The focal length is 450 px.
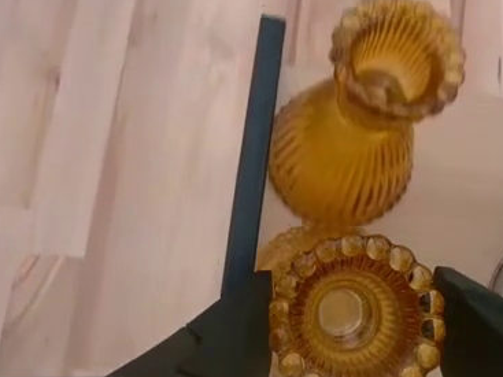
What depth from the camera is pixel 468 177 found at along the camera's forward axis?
0.684ft

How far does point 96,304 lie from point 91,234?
5.2 centimetres

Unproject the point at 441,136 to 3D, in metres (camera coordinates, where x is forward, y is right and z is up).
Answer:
(0.213, 0.095, 0.026)

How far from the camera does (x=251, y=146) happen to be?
176 mm

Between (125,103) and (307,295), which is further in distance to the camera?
(125,103)

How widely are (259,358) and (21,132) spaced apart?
34.6 cm

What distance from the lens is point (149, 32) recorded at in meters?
0.393

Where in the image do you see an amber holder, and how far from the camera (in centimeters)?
(351, 319), 10.1 centimeters

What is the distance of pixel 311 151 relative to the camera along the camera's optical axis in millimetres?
177

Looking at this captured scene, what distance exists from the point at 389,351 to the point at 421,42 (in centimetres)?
8.7

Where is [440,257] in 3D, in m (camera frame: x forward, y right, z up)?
(0.199, 0.090, -0.032)

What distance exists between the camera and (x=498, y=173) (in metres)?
0.209

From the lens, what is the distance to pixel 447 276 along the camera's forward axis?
94mm

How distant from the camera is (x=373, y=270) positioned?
10.1cm

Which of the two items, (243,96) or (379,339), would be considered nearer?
(379,339)

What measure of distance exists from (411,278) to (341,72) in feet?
0.204

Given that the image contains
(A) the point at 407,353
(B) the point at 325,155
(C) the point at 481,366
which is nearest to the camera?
(C) the point at 481,366

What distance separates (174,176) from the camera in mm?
361
